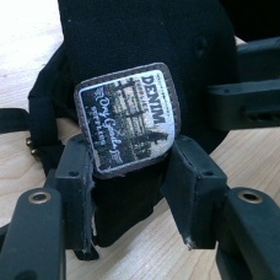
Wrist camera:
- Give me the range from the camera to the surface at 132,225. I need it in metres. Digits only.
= 0.119
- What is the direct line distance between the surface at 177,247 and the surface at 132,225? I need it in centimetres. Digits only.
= 5.4
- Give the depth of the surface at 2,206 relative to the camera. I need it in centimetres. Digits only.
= 14.1
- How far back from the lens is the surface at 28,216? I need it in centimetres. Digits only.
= 5.9
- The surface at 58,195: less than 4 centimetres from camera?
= no
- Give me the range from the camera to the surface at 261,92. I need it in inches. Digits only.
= 4.1
